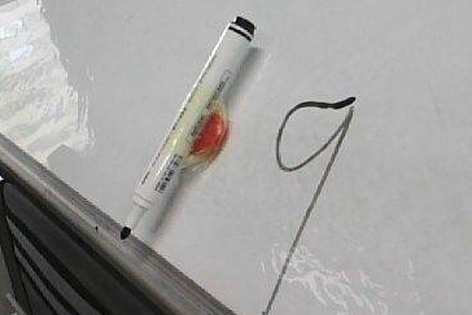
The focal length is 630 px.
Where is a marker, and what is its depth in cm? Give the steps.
Position in the image: (226, 58)
Edges: (124, 238), (247, 21)
Span in the image = √((247 − 124)² + (238 − 21)²) = 249 px
Physical span ≈ 14.4 cm
Distance from the camera = focal length × physical span / span in the image = 630 × 14.4 / 249 = 36.4 cm
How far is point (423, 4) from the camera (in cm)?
29.0
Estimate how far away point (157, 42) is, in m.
0.43
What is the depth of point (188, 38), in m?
0.41
